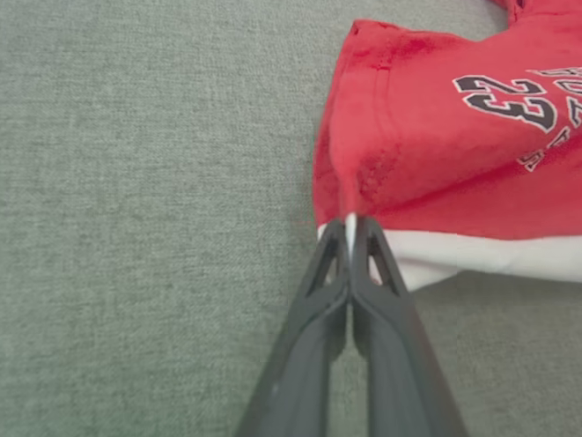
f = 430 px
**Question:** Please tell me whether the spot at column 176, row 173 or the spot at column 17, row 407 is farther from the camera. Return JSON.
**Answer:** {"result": "spot at column 176, row 173"}

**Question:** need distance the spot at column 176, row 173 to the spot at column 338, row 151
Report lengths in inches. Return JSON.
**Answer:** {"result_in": 2.1}

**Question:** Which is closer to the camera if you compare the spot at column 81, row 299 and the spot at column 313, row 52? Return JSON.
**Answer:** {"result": "spot at column 81, row 299"}

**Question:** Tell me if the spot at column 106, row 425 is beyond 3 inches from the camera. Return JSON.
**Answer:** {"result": true}

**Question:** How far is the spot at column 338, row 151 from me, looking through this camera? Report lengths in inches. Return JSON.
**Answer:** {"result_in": 5.0}

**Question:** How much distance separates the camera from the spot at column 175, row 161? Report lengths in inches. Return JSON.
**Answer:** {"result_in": 5.8}

